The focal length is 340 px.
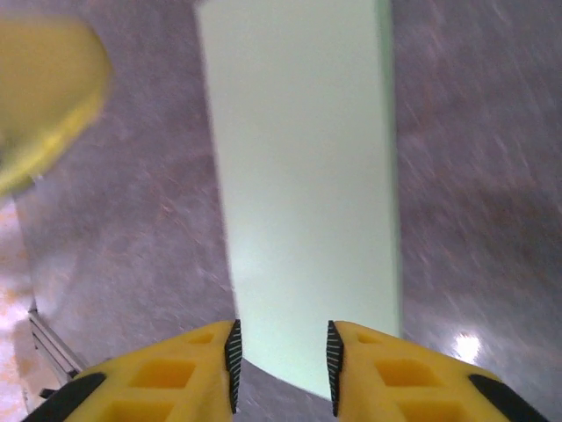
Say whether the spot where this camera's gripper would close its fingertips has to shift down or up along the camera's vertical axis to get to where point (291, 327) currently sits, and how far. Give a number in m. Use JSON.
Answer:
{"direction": "down", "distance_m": 0.026}

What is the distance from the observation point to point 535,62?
94mm

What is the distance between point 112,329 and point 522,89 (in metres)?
0.384

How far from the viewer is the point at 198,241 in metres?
0.216

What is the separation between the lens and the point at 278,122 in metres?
0.156

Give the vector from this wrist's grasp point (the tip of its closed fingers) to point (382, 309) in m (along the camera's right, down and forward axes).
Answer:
(0.040, 0.006, 0.046)

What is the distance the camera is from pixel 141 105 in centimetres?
23.0

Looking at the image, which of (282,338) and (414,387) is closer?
(414,387)

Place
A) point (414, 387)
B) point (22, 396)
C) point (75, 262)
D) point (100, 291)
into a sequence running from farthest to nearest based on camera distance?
1. point (22, 396)
2. point (75, 262)
3. point (100, 291)
4. point (414, 387)

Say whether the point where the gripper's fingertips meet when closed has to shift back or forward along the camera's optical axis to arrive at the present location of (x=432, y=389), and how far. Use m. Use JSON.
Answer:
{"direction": "back", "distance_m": 0.033}

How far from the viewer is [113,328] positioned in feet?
1.137

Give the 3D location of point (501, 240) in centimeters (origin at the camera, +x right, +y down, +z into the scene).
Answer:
(6.8, 1.0, 10.7)

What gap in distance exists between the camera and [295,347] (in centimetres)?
17.8

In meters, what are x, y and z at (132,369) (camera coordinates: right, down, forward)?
(-0.030, 0.032, 0.067)

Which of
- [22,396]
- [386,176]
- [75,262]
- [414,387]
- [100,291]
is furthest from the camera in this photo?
[22,396]

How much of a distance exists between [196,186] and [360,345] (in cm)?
15.6

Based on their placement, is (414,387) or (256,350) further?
(256,350)

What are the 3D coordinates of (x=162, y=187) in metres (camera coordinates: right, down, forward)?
(-0.083, -0.014, 0.233)

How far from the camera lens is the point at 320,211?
0.494ft

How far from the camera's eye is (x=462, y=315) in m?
0.119

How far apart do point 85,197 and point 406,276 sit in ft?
1.025

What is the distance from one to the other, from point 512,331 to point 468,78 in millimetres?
81

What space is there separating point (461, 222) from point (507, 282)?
0.023 m

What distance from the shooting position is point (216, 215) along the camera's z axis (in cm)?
20.0

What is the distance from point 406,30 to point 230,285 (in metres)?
0.156

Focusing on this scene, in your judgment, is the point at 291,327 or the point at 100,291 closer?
the point at 291,327

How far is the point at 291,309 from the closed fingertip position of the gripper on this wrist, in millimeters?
82
